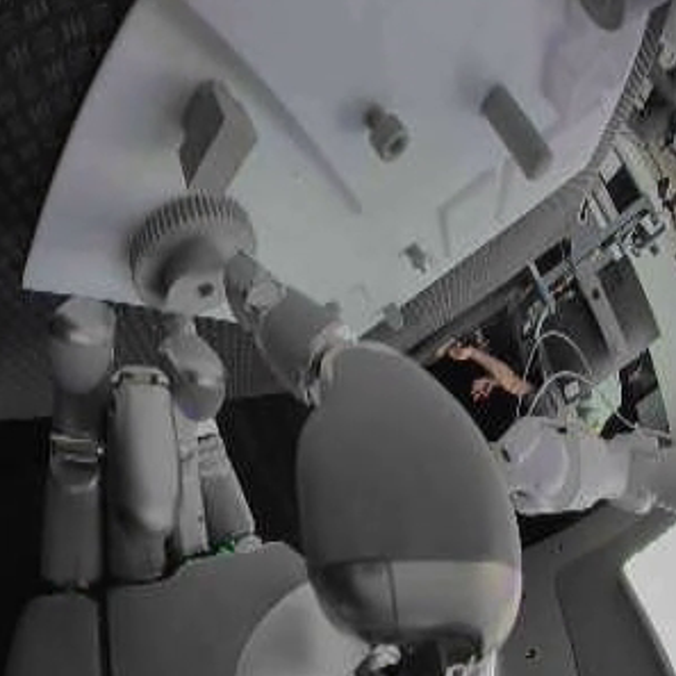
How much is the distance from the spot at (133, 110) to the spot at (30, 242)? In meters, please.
0.065 m.

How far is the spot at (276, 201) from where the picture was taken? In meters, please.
0.144 m.

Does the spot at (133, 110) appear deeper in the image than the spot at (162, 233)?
No.

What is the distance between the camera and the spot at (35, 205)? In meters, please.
0.071 m.

